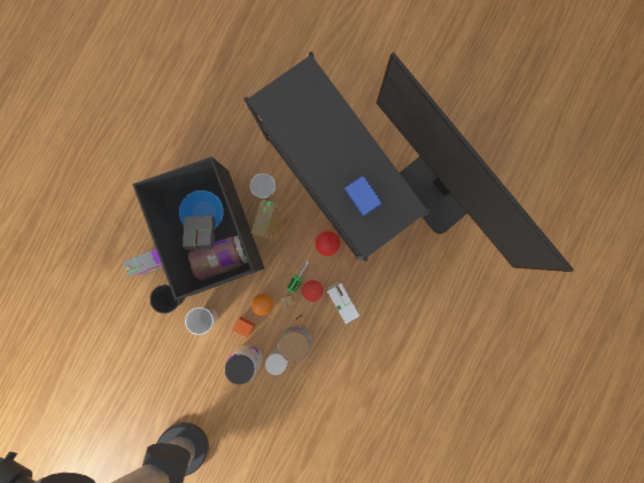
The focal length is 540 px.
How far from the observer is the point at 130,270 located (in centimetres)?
139.8

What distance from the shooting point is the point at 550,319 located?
1.545m

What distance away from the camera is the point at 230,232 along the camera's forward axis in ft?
5.132

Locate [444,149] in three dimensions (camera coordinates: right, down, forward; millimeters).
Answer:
(282, -212, 1211)

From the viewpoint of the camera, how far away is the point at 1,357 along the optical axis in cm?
157.0

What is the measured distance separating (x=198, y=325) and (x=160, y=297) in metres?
0.127

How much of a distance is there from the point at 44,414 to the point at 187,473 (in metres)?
0.424

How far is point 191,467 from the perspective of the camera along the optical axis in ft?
4.984

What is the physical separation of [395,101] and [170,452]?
1009mm

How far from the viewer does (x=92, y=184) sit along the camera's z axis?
1577 mm

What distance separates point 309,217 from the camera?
5.133 feet

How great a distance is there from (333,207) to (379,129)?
0.507 meters

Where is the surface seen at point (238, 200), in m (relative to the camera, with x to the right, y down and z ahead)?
(-0.231, -0.118, 1.538)

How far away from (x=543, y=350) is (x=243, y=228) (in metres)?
0.933

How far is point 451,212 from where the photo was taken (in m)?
1.548

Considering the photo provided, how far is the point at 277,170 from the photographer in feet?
5.148

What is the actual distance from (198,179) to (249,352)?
1.621 ft

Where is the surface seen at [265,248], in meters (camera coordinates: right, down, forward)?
(-0.158, 0.018, 1.565)
